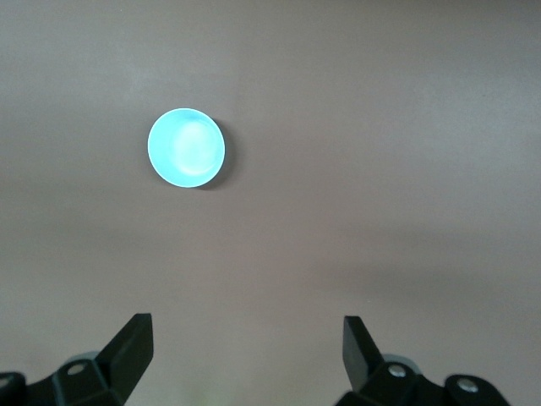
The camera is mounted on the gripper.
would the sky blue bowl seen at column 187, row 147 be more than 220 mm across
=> No
